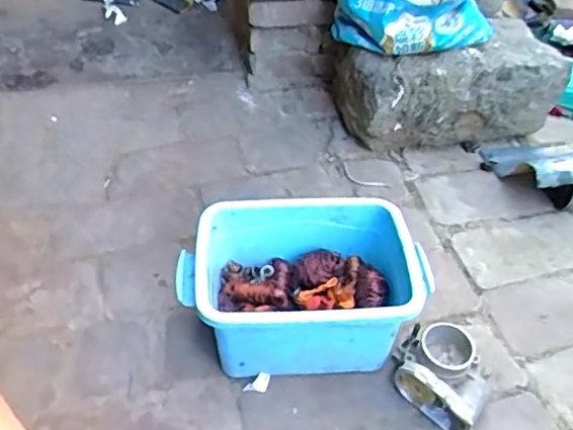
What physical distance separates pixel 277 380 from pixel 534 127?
66.3 cm

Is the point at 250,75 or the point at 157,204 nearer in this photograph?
the point at 157,204

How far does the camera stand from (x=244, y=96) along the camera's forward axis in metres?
1.17

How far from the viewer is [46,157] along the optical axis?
105.7 centimetres

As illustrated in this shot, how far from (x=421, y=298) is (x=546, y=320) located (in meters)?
0.28

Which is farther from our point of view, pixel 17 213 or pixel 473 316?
pixel 17 213

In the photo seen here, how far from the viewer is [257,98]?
3.846 ft

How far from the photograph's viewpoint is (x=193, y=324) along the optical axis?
2.691ft

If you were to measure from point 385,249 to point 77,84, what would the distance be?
758 millimetres

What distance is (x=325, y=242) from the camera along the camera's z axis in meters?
0.82

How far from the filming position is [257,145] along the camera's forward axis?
1072mm

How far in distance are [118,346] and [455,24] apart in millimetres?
706

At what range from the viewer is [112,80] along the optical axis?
1194 mm

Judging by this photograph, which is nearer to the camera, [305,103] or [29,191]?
[29,191]

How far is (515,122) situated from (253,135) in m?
0.47

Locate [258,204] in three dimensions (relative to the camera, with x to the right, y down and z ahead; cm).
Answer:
(-3.7, -1.3, 78.3)

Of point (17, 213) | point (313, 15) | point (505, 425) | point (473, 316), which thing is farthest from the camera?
point (313, 15)

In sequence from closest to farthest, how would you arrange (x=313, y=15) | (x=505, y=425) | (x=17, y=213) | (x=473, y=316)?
1. (x=505, y=425)
2. (x=473, y=316)
3. (x=17, y=213)
4. (x=313, y=15)

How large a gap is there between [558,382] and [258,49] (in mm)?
761

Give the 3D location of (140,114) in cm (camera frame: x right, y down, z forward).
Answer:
(-28.4, -19.5, 114.6)

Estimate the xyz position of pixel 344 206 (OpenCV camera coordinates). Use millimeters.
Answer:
(77, -11, 778)

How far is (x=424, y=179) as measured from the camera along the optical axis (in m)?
1.02

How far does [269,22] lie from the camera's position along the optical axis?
1.07 metres
